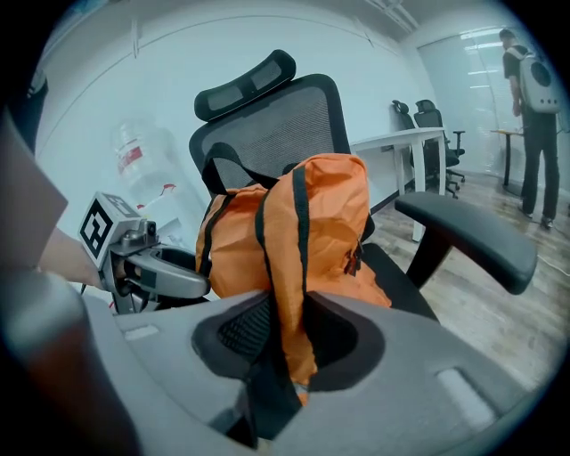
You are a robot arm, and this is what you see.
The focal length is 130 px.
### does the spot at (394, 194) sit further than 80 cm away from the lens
yes

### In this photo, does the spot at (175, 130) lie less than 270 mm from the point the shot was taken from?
no

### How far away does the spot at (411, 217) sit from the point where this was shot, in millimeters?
about 178 mm

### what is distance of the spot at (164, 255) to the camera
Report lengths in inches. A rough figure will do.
about 6 in

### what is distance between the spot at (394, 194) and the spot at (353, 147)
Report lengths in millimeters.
about 1044 mm

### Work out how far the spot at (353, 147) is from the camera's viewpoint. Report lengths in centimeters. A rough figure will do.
about 93 cm

